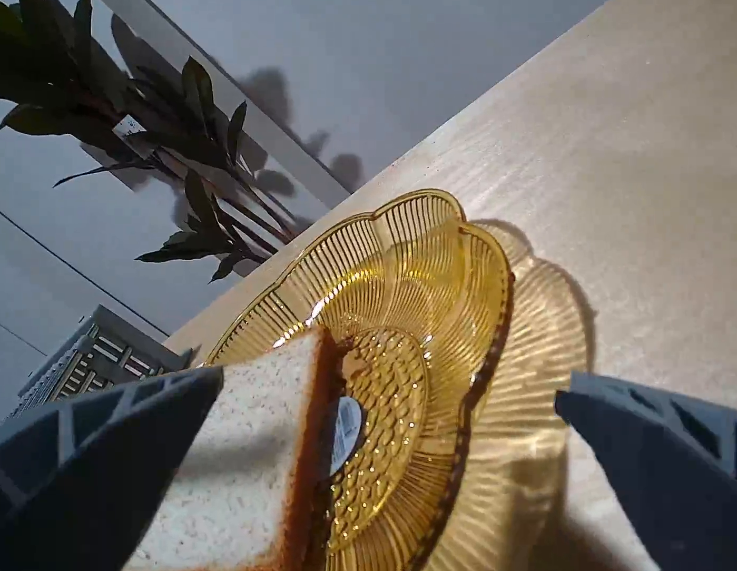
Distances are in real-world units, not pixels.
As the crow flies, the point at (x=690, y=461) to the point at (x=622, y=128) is 17.7cm.
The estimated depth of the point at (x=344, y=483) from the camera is 20.2cm.
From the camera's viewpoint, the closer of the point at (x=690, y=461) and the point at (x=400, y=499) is the point at (x=690, y=461).
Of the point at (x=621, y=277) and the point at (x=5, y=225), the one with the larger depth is the point at (x=5, y=225).
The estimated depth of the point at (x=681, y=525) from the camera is 7.4cm.
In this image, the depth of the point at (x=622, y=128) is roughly 20.8cm.
